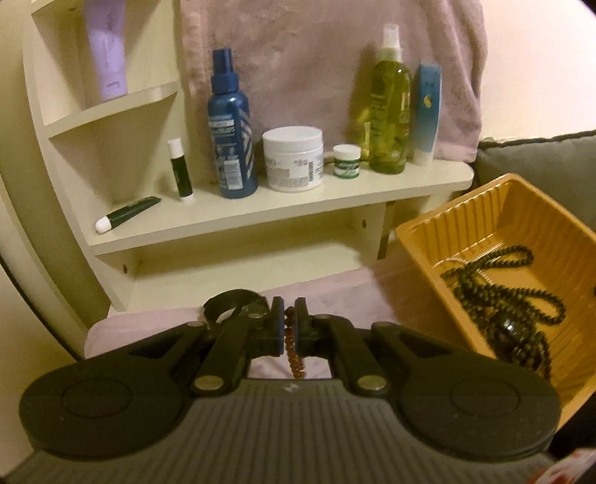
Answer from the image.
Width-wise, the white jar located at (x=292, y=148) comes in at 5.7 centimetres.
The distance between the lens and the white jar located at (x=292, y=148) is 25.3 centimetres.
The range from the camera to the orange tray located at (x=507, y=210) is 29.1 centimetres.
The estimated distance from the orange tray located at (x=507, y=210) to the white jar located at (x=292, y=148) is 29.5 centimetres.
